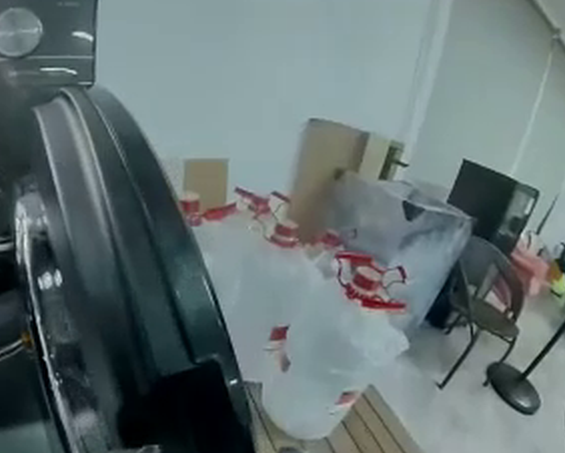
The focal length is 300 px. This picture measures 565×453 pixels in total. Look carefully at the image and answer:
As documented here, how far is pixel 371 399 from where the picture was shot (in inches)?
43.14

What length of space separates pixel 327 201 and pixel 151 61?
1.057 metres

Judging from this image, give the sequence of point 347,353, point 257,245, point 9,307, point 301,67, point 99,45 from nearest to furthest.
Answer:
point 9,307 < point 347,353 < point 257,245 < point 99,45 < point 301,67

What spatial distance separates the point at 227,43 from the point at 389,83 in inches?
34.15

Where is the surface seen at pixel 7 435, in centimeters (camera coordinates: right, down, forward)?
(-68.0, 50.1, 42.9)

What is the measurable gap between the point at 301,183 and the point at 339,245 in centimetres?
45.9

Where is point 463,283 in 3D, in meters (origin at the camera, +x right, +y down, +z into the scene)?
(0.947, 0.257, 1.479)

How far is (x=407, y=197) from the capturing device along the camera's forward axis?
66.90 inches

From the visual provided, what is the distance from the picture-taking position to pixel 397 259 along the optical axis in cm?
125.1

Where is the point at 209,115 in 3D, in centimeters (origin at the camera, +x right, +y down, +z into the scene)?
(-28.8, -47.0, 122.5)

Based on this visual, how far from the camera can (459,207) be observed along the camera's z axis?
1944 millimetres

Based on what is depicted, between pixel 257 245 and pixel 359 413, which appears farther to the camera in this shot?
pixel 359 413

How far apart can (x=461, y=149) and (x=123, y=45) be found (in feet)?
7.870

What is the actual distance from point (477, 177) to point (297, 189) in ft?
4.034

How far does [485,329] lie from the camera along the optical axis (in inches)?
54.60

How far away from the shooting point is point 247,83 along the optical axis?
1242 mm

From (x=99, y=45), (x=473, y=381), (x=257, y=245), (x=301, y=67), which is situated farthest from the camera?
(x=473, y=381)

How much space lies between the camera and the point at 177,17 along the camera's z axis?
3.323 feet

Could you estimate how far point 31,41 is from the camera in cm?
28.6

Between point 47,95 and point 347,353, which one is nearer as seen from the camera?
point 47,95

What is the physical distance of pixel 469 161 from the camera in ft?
6.330

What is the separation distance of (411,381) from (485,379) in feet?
2.152

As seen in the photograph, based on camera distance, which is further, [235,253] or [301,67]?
[301,67]
